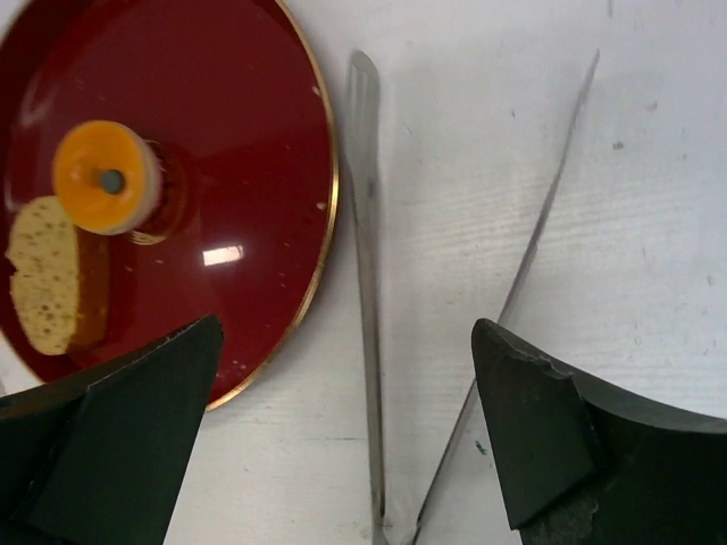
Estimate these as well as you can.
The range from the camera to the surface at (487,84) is 23 cm.
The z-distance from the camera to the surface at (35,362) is 31 cm.
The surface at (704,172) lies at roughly 20 cm from the camera.
